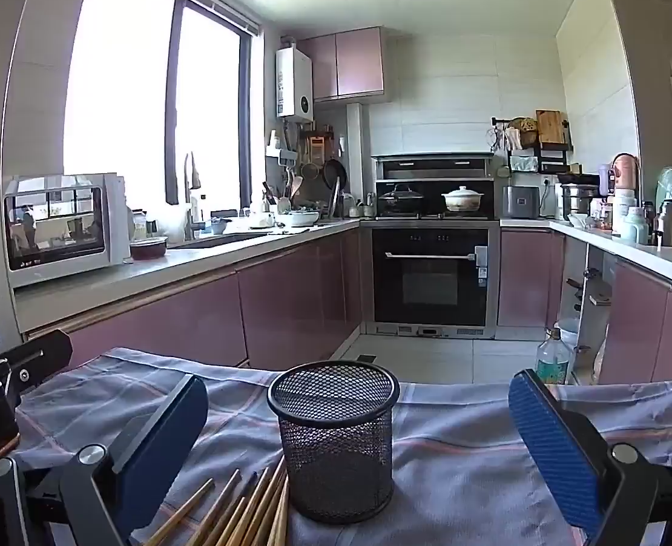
Input: Does the point at (180, 14) fall at a range of less than 4 m from the camera? Write 1 for yes and 0 for no.
Output: 1
Input: When you look at this picture and think about how far things are from the camera, which would you say is nearer, the point at (356, 170) or the point at (605, 413)?
Output: The point at (605, 413).
Input: Compute the depth difference, the point at (512, 351) minus the point at (289, 250).
Output: 0.57 m.
Input: How far is the point at (289, 250) away from the point at (598, 82)?
Output: 2.01 m.
Input: So how far away from us is the point at (598, 82) in this picture?
Output: 1.57 m.
Input: Depth estimate for the point at (431, 353), please.
Output: 2.21 m.
